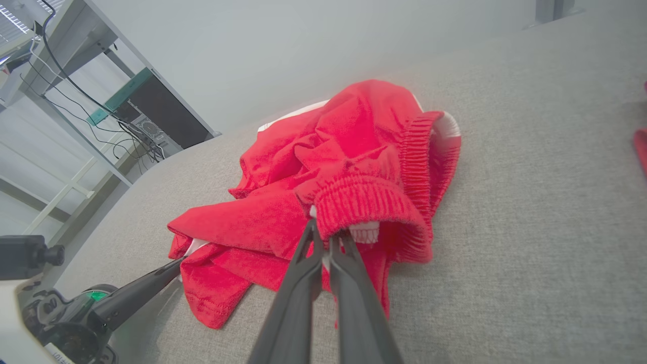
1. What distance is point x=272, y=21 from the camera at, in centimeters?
55.2
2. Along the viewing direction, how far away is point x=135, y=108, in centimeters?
108.2
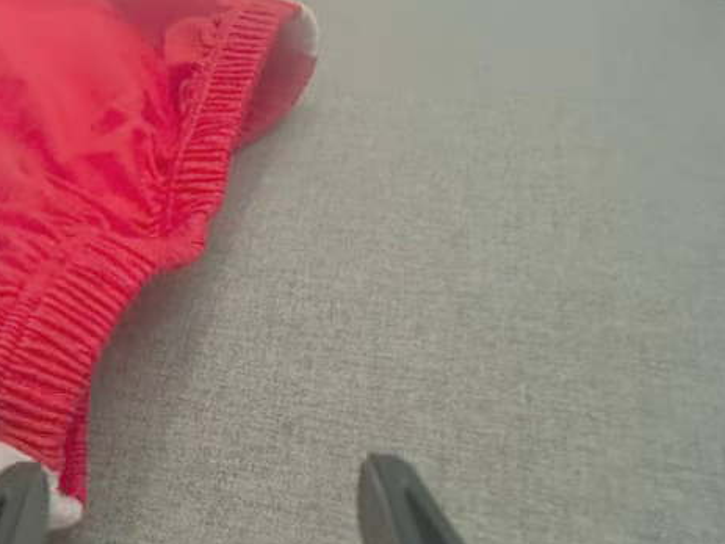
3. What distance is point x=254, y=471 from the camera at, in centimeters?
15.9
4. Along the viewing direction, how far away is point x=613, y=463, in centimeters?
17.4
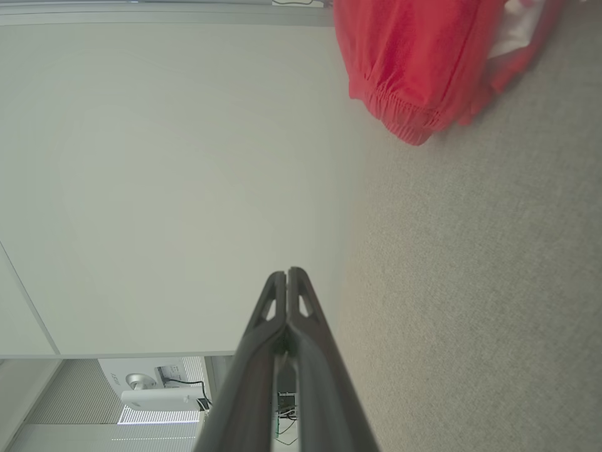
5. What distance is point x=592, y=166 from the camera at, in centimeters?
12.9
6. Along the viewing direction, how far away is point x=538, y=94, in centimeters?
15.0
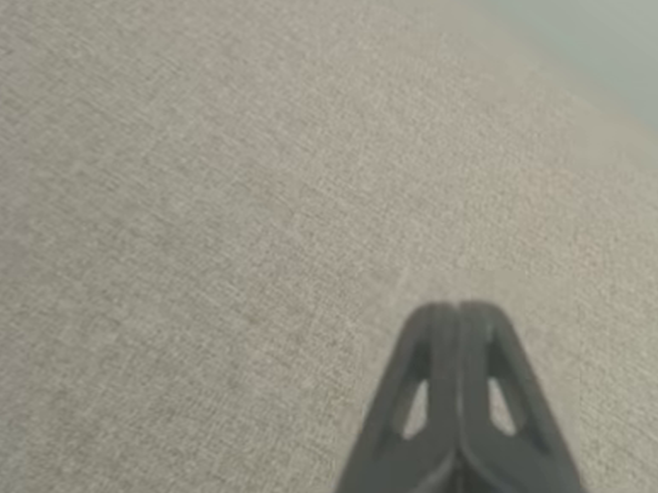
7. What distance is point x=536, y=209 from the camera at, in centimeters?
32.7
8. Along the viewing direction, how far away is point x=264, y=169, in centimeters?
26.3
